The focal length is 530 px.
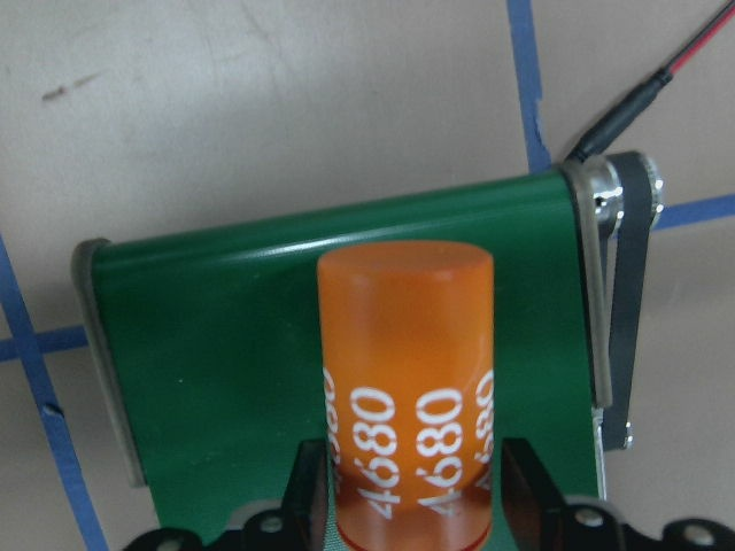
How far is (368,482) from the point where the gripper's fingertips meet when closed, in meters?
0.03

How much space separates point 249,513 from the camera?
0.383 feet

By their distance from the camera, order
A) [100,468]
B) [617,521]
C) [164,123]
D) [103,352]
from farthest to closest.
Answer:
[100,468] > [164,123] > [103,352] > [617,521]

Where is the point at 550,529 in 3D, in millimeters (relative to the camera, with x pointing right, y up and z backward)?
(40, -56, -118)

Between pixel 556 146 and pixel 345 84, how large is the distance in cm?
9.5

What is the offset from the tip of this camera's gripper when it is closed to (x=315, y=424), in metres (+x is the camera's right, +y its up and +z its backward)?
(-0.031, 0.009, -0.014)

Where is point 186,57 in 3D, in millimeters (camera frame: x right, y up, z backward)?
(-75, 90, -217)

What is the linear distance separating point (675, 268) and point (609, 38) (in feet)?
0.35

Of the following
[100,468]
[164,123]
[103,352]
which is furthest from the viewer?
[100,468]

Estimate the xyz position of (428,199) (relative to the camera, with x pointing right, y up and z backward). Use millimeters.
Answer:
(18, 25, -167)

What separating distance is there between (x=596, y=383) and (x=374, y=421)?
89 millimetres

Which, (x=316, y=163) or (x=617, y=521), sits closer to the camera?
(x=617, y=521)

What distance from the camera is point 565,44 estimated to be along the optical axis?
0.732 feet

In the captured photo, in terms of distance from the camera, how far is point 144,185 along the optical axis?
0.23m

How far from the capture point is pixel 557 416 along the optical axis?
17.8 cm

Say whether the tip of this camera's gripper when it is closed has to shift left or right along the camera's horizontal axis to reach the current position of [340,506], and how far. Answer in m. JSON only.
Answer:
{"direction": "left", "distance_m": 0.020}

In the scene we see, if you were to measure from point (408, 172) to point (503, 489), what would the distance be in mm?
134

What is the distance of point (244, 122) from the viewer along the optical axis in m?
0.22

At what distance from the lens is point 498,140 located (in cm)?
23.0

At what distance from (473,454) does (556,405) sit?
6.0cm

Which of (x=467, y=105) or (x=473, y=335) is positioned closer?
(x=473, y=335)

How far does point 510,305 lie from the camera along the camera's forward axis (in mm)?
170

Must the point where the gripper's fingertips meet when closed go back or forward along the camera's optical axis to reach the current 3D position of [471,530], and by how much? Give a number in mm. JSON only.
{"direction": "back", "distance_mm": 26}

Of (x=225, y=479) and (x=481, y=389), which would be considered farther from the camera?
(x=225, y=479)

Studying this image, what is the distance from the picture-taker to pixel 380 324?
118 mm

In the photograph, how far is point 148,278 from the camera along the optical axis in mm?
160

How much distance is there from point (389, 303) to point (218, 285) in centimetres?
6.8
